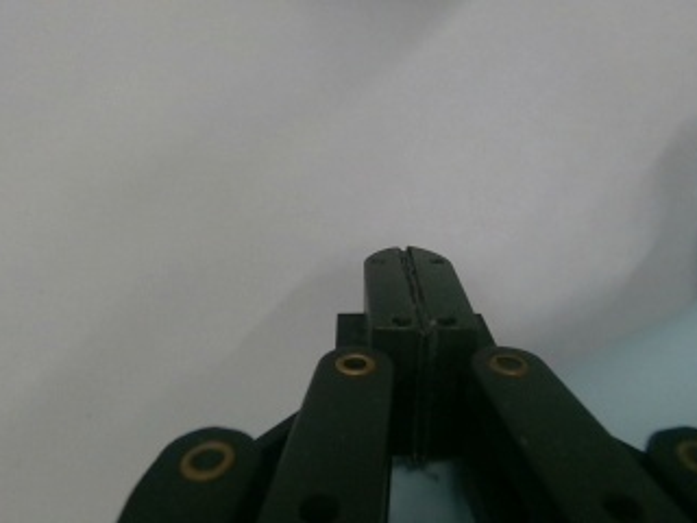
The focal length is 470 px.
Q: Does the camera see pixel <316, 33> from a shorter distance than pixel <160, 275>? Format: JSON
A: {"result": false}
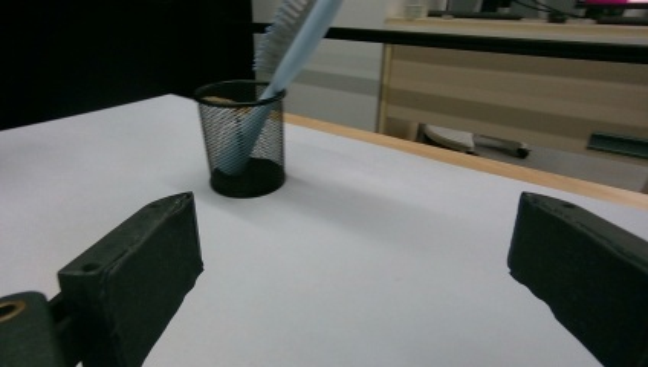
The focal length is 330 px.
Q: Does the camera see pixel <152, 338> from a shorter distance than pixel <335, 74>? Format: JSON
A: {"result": true}
